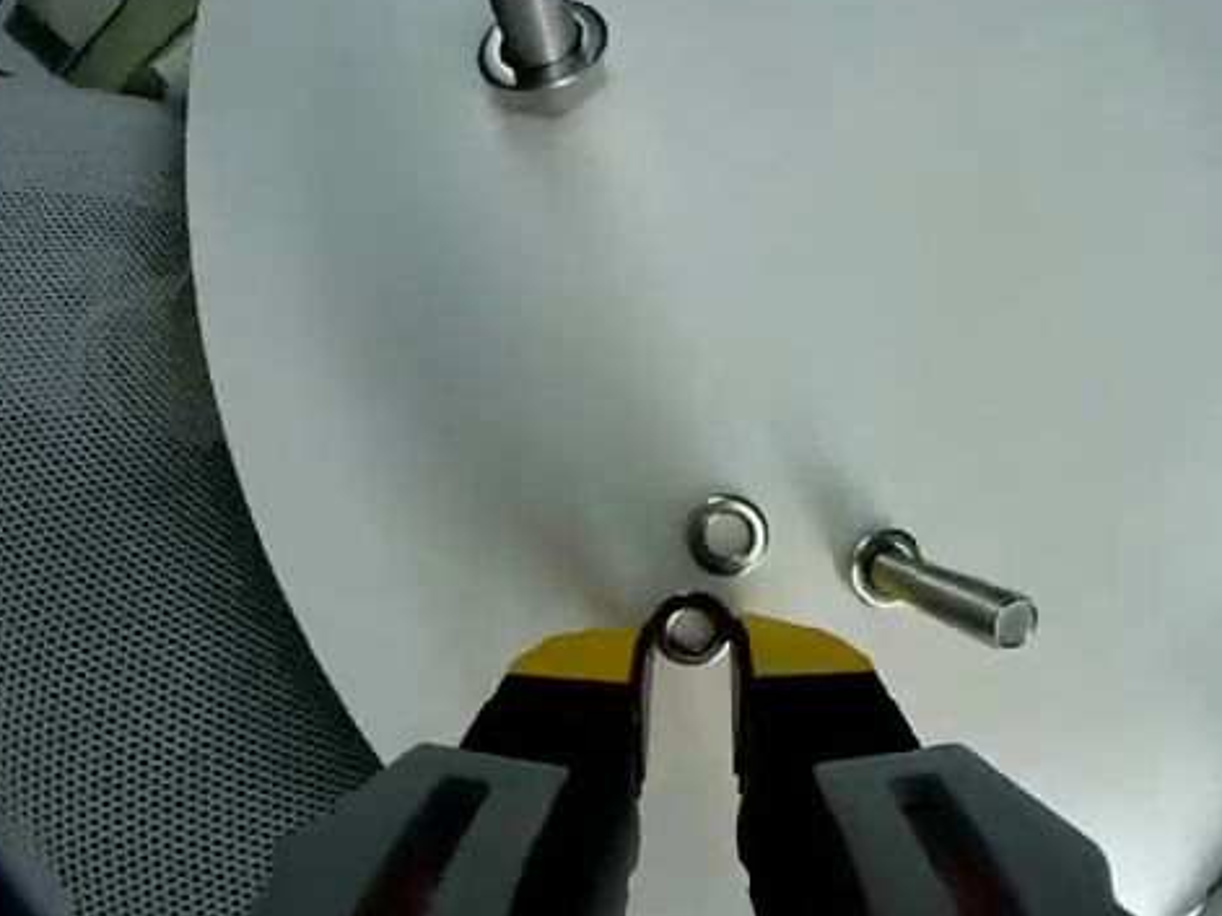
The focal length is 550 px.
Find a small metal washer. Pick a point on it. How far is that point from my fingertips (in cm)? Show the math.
Where the fingertips would meet: at (714, 602), depth ≈ 12.8 cm
Small metal washer: at (719, 507), depth ≈ 12.6 cm
Forward = object depth − fingertip depth = 12.6 − 12.8 = -0.2 cm
Right of the fingertips ≈ 0.1 cm
Down from the fingertips ≈ -2.5 cm
Straight-line distance = √(forward² + right² + down²) = √((-0.2)² + 0.1² + (-2.5)²) = 2.5 cm
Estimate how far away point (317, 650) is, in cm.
11.8
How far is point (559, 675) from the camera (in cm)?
8.2
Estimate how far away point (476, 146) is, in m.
0.140
